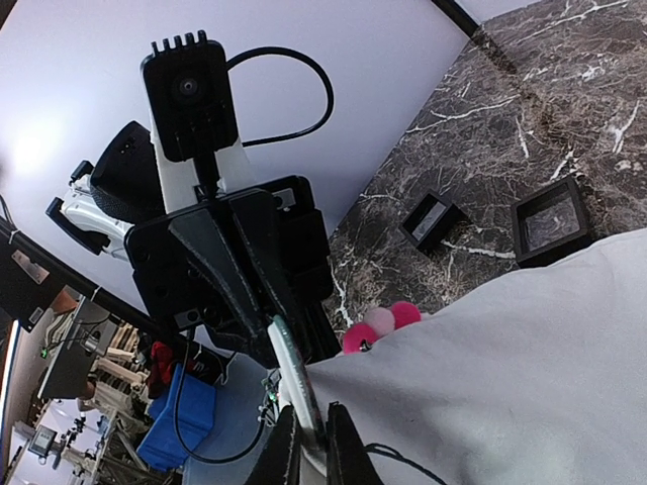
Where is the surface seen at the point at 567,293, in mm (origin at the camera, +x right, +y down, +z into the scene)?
(174, 34, 193)

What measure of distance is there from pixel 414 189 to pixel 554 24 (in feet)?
1.212

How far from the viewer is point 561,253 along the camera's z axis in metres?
0.226

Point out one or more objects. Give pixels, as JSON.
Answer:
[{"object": "brooch", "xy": [379, 324]}]

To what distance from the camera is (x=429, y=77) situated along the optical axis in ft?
2.261

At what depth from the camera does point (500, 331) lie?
0.646 ft

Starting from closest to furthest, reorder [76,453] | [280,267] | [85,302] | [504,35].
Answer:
[280,267]
[504,35]
[85,302]
[76,453]

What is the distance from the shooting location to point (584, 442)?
124 millimetres

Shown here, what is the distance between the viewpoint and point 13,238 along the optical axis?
58.8 centimetres

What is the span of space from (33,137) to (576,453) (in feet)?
3.065

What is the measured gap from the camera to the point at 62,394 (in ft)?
2.487

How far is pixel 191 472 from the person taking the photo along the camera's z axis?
60.0 centimetres

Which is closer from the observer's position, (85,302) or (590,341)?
(590,341)

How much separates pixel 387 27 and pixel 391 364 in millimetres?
724

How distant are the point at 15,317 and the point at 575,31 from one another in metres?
1.239

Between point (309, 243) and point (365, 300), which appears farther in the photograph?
point (365, 300)

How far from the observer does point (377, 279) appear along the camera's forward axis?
46.5 cm

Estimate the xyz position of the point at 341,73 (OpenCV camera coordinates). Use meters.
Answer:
(0.056, -0.353, 0.659)
